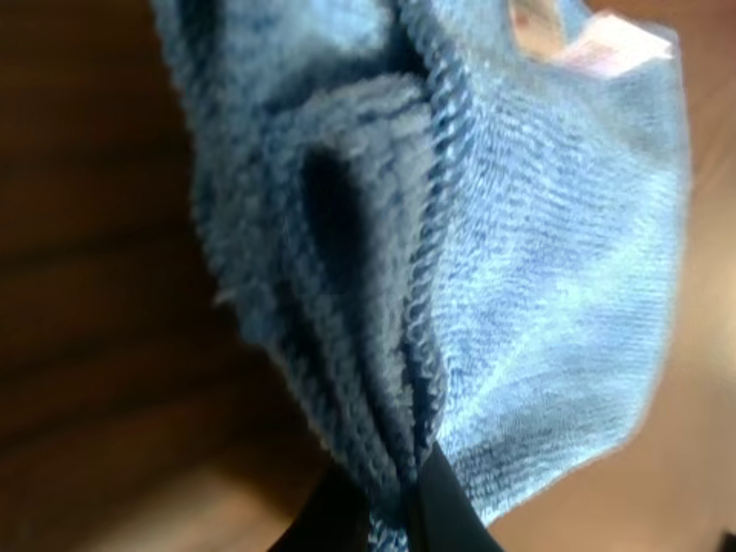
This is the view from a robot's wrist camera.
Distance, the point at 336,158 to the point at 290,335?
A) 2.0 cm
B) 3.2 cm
B

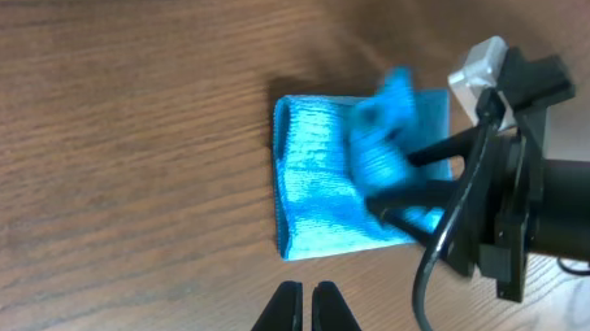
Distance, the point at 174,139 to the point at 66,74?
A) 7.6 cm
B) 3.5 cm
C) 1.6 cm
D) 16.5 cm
A

